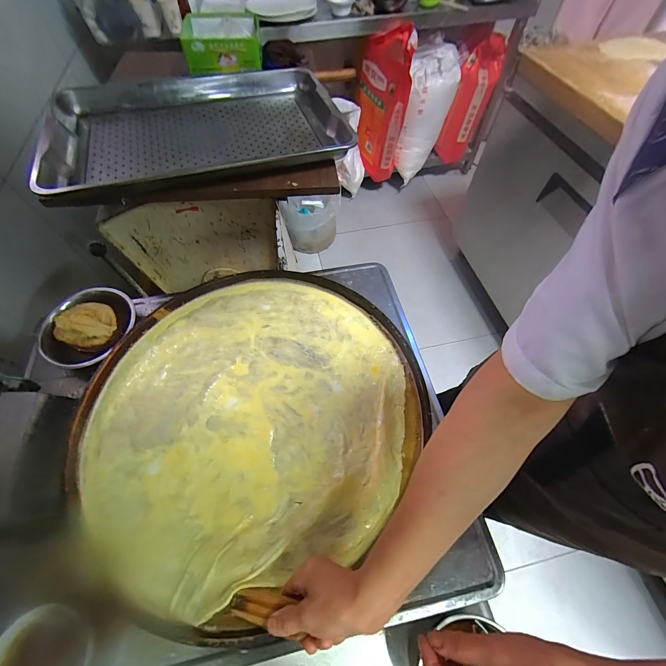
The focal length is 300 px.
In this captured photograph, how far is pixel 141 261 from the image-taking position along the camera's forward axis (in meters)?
0.77

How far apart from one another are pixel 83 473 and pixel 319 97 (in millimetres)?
931

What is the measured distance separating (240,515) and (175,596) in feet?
0.35

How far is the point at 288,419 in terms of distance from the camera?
47.9 centimetres

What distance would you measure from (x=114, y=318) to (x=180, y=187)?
283mm

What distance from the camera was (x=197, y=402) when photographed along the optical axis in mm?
493

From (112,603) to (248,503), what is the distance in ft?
0.59

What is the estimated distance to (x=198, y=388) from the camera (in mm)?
507

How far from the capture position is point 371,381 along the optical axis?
1.657 ft

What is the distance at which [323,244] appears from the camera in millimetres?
1806

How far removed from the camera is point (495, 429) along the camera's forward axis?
0.24m

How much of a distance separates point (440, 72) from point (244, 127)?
143.8cm

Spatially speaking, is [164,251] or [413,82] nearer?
[164,251]

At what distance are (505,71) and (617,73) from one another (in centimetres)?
113.0

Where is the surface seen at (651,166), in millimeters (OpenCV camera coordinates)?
(153, -79, 145)

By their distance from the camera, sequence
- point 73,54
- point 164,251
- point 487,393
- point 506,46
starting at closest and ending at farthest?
point 487,393
point 164,251
point 73,54
point 506,46

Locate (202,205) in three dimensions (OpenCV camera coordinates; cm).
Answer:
(-29.1, -28.5, 68.0)

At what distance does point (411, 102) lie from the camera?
61.23 inches

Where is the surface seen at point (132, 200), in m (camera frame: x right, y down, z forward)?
(-0.389, -0.257, 0.588)

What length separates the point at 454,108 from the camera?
169.7 centimetres

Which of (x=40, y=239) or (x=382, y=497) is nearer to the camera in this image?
(x=382, y=497)

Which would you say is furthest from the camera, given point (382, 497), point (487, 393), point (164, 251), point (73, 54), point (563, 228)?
point (73, 54)
